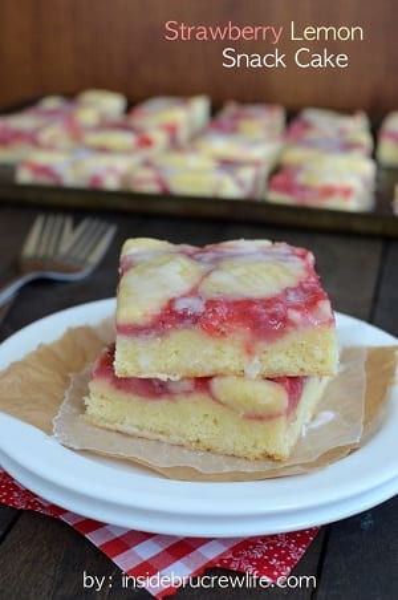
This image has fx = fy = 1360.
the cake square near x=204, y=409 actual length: 0.070 meters
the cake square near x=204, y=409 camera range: 0.420 meters
